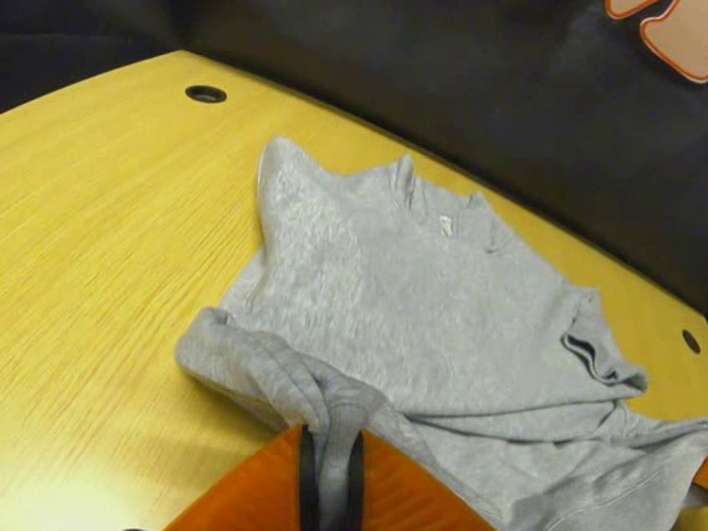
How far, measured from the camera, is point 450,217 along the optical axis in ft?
1.403

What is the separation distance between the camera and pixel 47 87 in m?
0.486

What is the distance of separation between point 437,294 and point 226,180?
0.208 metres

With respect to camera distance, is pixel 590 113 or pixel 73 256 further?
pixel 590 113

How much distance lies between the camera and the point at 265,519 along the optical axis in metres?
0.084

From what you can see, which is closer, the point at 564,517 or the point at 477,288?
the point at 564,517

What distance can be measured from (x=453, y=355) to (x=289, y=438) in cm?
17.9

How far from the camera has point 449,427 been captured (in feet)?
0.783

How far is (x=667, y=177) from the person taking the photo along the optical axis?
0.448 m

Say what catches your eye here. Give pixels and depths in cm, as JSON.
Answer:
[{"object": "grey sweatshirt", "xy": [422, 318], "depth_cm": 29.7}]

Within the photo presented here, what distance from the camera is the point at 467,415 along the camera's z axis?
0.811 feet

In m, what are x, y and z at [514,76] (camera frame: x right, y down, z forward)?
(0.190, -0.250, 0.430)

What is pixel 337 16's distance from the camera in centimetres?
43.3

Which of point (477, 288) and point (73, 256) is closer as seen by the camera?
point (73, 256)

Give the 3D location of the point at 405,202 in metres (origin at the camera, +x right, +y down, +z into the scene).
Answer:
(0.050, -0.069, 0.406)

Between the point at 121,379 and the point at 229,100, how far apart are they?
402 millimetres

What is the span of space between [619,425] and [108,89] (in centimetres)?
64.3

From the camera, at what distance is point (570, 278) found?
18.11 inches
